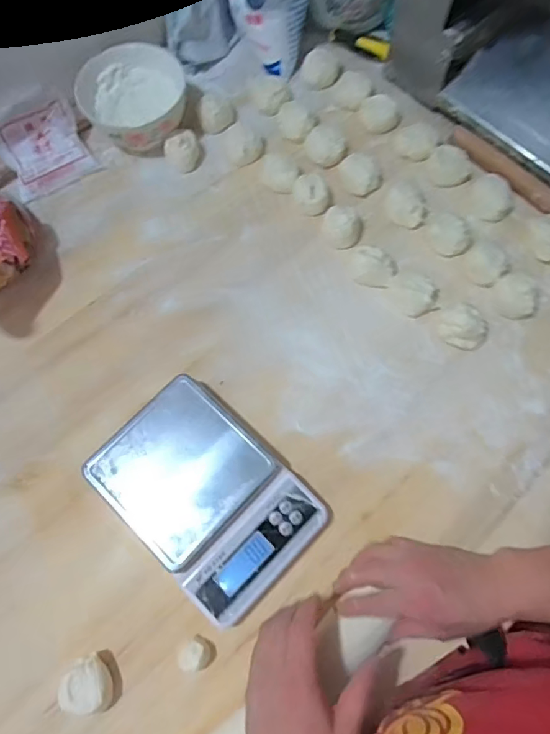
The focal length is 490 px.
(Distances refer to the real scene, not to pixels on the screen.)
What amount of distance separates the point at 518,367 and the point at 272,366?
0.28 meters

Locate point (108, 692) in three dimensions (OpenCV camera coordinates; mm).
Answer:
(-155, 304, 460)

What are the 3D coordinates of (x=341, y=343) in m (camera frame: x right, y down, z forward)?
(0.078, -0.027, 0.579)

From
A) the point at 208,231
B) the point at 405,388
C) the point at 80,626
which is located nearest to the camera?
the point at 80,626

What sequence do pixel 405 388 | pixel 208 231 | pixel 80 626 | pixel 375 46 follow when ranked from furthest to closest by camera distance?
1. pixel 375 46
2. pixel 208 231
3. pixel 405 388
4. pixel 80 626

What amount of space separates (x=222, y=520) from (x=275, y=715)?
17.2 centimetres

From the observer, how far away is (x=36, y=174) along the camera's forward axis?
0.64m

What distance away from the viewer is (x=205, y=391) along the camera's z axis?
538 mm

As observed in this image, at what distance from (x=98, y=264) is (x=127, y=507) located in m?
0.30

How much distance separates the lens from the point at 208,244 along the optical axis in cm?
62.9

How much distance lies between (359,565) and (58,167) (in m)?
0.60

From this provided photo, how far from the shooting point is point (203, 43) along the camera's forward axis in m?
0.70

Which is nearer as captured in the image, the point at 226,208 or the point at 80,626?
the point at 80,626

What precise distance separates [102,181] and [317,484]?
1.577 feet

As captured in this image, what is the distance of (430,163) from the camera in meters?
0.65

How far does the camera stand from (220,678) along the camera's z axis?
478 millimetres

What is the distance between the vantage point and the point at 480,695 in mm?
314

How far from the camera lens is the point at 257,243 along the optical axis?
628 millimetres

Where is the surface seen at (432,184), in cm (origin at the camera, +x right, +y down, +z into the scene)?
(21.0, -24.3, 65.5)

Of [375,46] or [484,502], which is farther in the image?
[375,46]

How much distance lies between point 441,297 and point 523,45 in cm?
33.9

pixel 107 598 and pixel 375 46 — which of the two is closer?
pixel 107 598

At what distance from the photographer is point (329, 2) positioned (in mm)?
684
